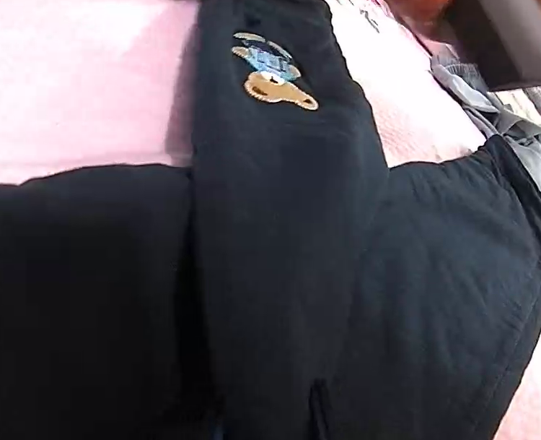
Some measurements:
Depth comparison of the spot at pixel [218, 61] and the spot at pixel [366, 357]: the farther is the spot at pixel [218, 61].
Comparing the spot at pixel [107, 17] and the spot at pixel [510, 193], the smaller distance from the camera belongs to the spot at pixel [107, 17].
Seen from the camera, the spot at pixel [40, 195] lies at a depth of 12.7 cm.
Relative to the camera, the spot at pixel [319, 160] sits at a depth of 19.8 cm.
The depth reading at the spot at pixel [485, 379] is 18.6 cm.
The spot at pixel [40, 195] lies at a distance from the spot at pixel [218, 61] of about 13.0 cm.
